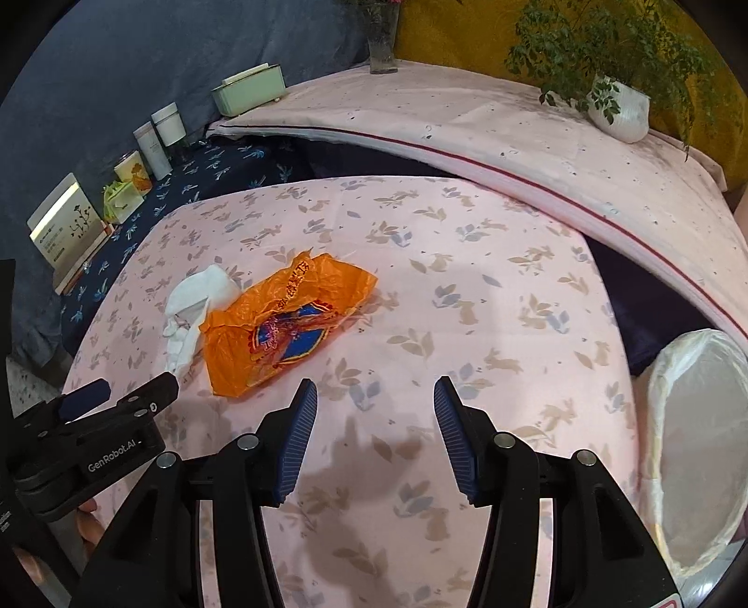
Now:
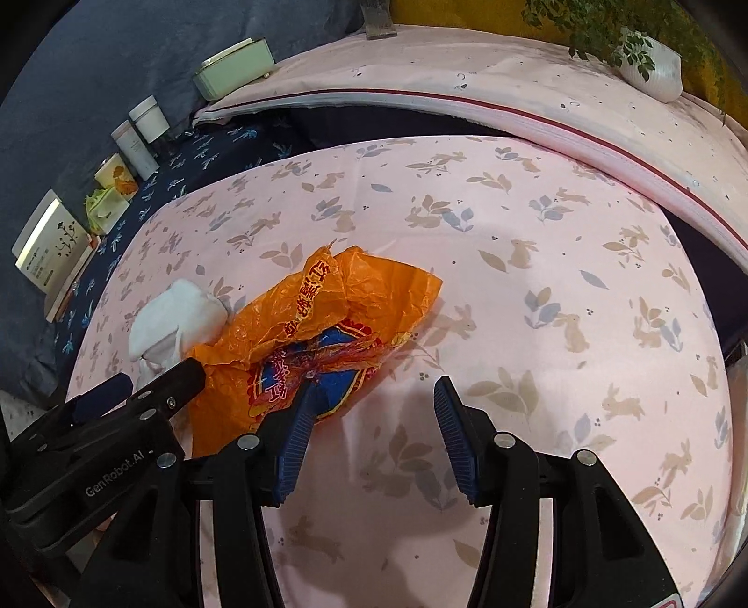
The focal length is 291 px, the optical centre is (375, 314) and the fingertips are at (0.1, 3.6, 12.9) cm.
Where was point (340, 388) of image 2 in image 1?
[312, 340]
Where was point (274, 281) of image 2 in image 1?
[271, 272]
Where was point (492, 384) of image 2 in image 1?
[403, 337]
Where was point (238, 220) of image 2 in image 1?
[249, 227]
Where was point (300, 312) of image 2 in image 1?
[289, 293]
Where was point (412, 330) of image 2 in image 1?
[357, 305]
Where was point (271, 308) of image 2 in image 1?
[268, 290]
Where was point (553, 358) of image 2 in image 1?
[448, 326]
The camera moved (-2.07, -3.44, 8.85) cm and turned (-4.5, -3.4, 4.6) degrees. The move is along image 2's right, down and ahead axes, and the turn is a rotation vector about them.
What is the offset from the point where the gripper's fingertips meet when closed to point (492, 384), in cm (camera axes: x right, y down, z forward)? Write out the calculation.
In image 1: (403, 337)
Lens distortion: small
Corrected for the turn = (403, 337) rotated by (4.5, 3.4, -4.6) degrees = (421, 311)
Parallax in y = 311 − 384 = -73 px
Pixels from centre = 311 − 314 = -3 px
Depth = (focal length × move down − pixels from centre × move ahead) / parallax = (291 × (-3.44) − (-3) × 8.85) / (-73) = (-1001.04 − (-26.55)) / (-73) = -974.49 / (-73) = 13.3 cm
Right of the camera ≈ 5.8 cm
Down from the camera ≈ 3.5 cm
From the fingertips = (right, down, depth) − fingertips = (5.8, 3.5, 13.3) − (0.1, 3.6, 12.9) = (5.7, -0.1, 0.4) cm
Between the fingers? no
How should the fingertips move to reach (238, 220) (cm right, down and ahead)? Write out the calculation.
In image 1: (249, 227)
Lens distortion: too large to triangulate
Depth ≈ 23.4 cm
Right of the camera ≈ -12.5 cm
Down from the camera ≈ -8.5 cm
From the fingertips = (right, down, depth) − fingertips = (-12.5, -8.5, 23.4) − (0.1, 3.6, 12.9) = (-12.6, -12.1, 10.5) cm
Between the fingers? no
